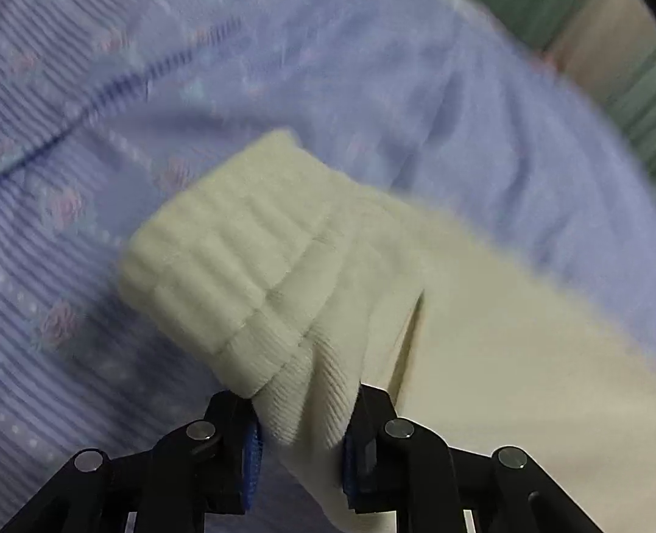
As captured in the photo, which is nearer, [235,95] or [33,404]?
[33,404]

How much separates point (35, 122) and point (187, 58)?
10.7cm

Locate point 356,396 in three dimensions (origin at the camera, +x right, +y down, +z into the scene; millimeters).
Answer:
(8, 33, 92)

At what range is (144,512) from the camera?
1.97 inches

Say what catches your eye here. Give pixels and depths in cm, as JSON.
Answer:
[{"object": "pants", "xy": [516, 338], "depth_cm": 20.3}, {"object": "ribbed cuff", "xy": [230, 265], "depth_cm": 9.3}]

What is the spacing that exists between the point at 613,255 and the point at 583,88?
6.026 ft

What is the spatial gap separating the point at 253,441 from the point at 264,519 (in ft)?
0.263

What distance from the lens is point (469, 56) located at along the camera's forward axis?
481 millimetres

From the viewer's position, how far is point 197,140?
0.195 m

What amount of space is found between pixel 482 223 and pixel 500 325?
0.294ft

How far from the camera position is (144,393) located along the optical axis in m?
0.135

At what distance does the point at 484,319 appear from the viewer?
0.199 metres

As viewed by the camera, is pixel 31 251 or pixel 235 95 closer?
pixel 31 251

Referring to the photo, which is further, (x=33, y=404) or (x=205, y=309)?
(x=33, y=404)

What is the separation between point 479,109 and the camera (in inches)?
14.47

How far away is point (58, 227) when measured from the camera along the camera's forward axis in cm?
14.8

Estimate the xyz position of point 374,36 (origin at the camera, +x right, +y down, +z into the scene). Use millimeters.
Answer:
(56, -256, 360)

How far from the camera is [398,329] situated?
0.169 m
